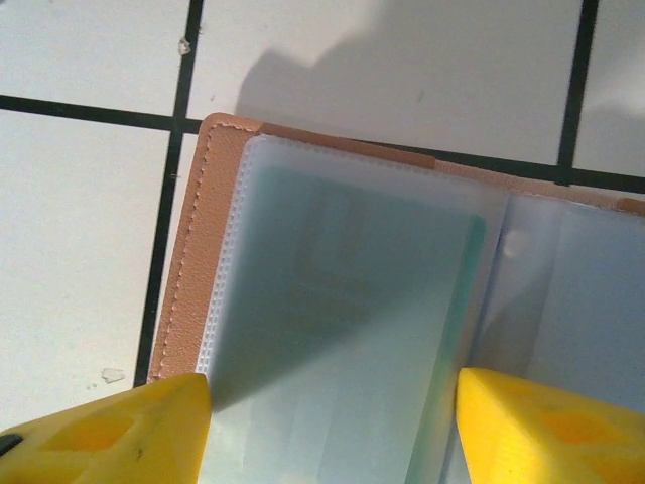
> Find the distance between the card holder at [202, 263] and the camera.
0.102 meters
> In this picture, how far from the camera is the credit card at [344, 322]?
0.093 meters
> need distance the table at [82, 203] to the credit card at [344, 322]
0.079 meters
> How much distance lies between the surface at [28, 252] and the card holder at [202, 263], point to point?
0.052 meters
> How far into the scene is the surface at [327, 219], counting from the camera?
0.094 meters
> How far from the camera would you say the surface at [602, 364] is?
0.091 meters
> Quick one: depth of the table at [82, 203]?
0.109 meters
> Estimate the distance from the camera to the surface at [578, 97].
0.097 meters
